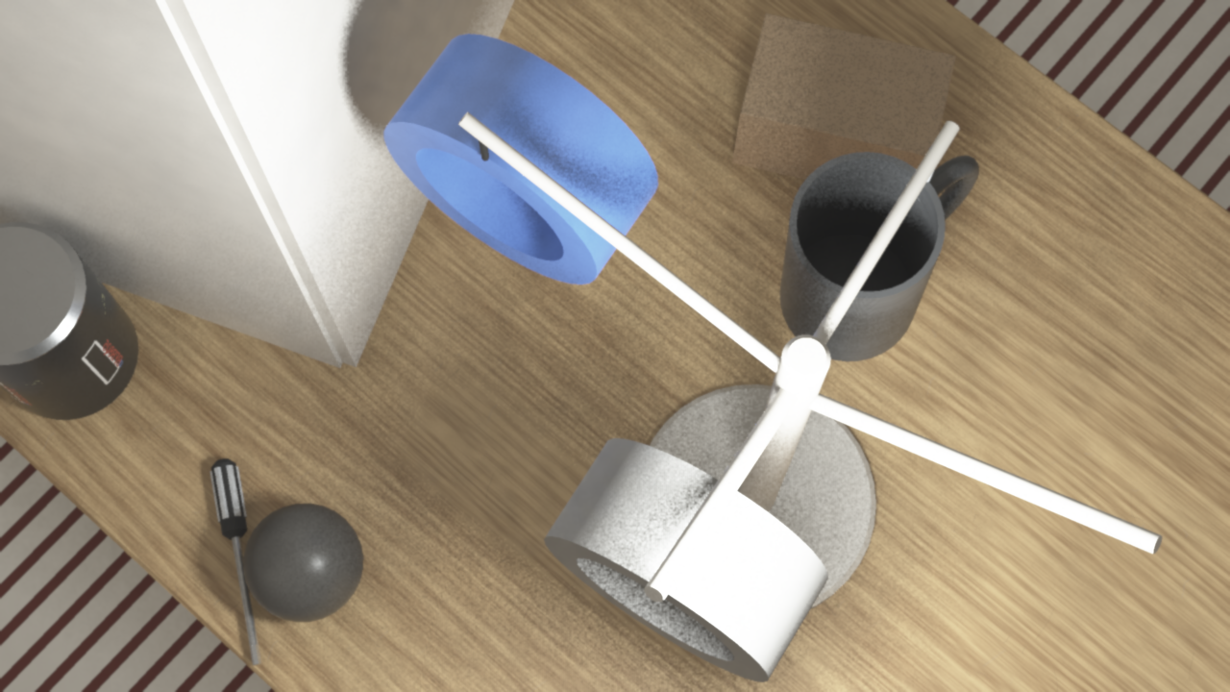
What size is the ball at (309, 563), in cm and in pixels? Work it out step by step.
Actual size ≈ 5.9 cm
Edge pixels: (243, 563), (362, 563)
Size in pixels = 362 - 243 = 119 px
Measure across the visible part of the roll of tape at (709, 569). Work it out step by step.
Actual size ≈ 10.5 cm
Edge pixels: (576, 488), (800, 625)
Size in pixels = sqrt((800 - 576)^2 + (625 - 488)^2) = 263 px
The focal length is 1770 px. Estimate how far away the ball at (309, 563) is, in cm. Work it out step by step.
Distance = focal length * actual size / size in pixels = 1770 * 5.9 / 119 = 87.8 cm
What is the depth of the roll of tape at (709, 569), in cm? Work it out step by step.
Distance = focal length * actual size / size in pixels = 1770 * 10.5 / 263 = 70.7 cm
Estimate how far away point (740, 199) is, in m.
0.994
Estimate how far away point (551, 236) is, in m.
0.783
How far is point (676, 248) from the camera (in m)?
0.985
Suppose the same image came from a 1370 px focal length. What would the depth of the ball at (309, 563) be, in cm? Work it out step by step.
Distance = focal length * actual size / size in pixels = 1370 * 5.9 / 119 = 67.9 cm
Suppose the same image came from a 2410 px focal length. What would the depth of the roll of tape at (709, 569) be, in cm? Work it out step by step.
Distance = focal length * actual size / size in pixels = 2410 * 10.5 / 263 = 96.2 cm
